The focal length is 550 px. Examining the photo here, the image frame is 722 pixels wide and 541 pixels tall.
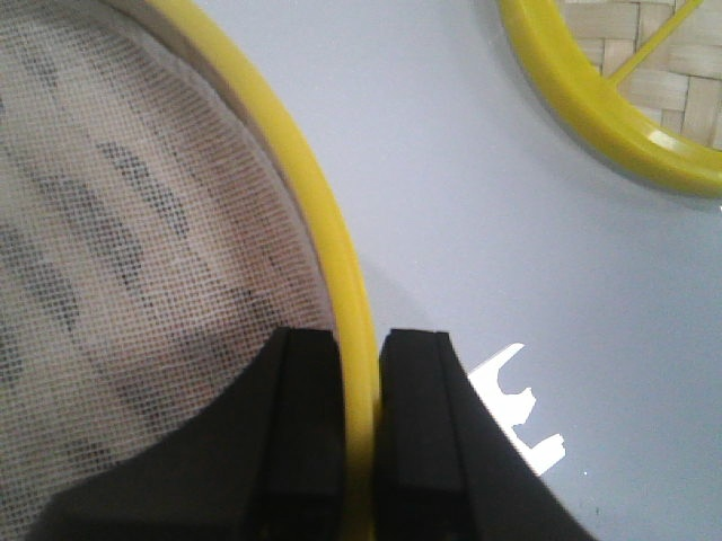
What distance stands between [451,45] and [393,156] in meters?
0.062

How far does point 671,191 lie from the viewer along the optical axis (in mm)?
262

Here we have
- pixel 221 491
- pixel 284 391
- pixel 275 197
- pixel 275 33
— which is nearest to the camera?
pixel 221 491

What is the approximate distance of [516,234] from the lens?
0.247 m

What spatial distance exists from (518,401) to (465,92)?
5.45 inches

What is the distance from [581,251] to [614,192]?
0.112 ft

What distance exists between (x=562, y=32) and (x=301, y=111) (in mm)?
118

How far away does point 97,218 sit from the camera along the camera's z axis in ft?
0.484

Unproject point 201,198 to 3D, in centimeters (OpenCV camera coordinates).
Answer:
(-4.3, -1.3, 14.9)

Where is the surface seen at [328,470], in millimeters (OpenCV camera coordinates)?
(-4, 30, 75)

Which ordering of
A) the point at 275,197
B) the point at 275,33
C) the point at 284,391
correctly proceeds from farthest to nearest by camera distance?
1. the point at 275,33
2. the point at 275,197
3. the point at 284,391

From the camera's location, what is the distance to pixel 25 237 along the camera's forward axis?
5.78 inches

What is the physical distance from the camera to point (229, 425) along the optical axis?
0.262ft

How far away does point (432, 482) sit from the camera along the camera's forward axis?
2.85 inches

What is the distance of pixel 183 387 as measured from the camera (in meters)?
0.144

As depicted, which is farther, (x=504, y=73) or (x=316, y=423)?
(x=504, y=73)

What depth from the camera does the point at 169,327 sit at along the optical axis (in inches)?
5.73

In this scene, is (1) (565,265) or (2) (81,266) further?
(1) (565,265)

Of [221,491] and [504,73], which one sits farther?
[504,73]

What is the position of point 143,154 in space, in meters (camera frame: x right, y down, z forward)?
(-0.058, -0.024, 0.149)

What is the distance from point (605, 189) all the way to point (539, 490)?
0.703 feet

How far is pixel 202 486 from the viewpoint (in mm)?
66

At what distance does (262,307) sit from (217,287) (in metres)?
0.013
